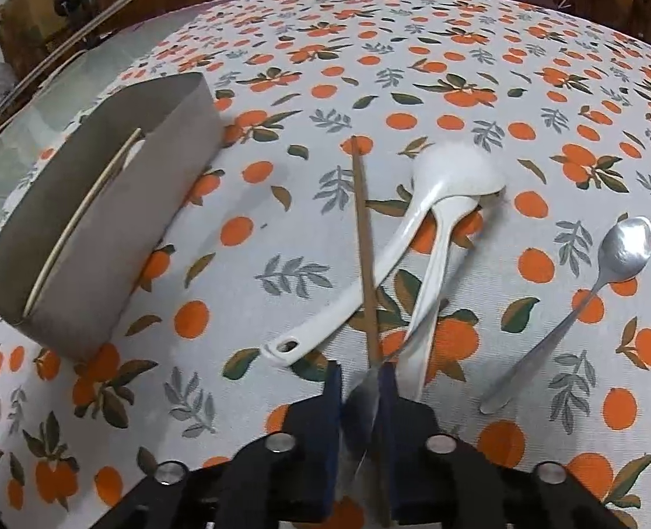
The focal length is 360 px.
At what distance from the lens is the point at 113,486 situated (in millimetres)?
132

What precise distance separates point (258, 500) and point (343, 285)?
120 millimetres

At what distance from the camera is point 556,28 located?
13.22 inches

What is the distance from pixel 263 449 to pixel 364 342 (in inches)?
3.39

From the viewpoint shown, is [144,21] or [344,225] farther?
[144,21]

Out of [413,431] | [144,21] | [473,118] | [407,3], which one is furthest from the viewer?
[144,21]

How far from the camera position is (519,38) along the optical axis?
313 millimetres

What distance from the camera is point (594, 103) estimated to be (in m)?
0.231

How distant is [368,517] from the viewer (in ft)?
0.371

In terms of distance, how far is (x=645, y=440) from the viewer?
0.098 m

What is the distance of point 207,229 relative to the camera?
20.9 centimetres

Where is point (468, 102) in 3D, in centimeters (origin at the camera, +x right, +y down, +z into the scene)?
(10.7, -12.7, 24.1)

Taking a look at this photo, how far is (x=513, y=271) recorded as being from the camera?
0.159 meters

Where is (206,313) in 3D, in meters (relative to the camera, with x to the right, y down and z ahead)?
(-0.062, 0.024, 0.177)

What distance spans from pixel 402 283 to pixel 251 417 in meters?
0.092

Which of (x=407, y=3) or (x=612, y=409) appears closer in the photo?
(x=612, y=409)

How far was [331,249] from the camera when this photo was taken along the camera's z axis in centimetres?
18.4

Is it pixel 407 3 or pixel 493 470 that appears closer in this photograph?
pixel 493 470

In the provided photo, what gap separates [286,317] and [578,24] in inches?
23.34

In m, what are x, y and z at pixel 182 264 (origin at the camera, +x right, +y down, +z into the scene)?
(-0.083, -0.001, 0.198)

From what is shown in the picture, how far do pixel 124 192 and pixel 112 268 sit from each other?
0.042m

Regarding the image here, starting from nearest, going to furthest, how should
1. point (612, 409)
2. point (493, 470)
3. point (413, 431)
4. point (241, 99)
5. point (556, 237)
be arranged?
point (493, 470) < point (413, 431) < point (612, 409) < point (556, 237) < point (241, 99)

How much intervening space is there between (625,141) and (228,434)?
33.6 centimetres
